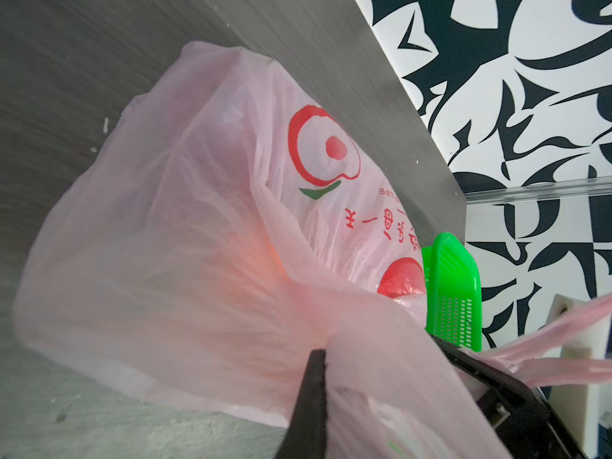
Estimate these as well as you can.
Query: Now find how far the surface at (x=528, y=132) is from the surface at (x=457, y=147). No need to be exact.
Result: approximately 6 inches
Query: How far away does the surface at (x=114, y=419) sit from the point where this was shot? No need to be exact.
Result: approximately 7 inches
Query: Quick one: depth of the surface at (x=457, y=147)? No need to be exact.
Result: approximately 28 inches
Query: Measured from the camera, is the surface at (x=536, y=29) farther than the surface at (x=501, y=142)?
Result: no
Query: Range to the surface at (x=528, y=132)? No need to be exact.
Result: approximately 24 inches
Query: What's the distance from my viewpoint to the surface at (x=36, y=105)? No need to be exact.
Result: approximately 6 inches
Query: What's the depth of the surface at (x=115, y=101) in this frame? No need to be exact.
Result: approximately 7 inches
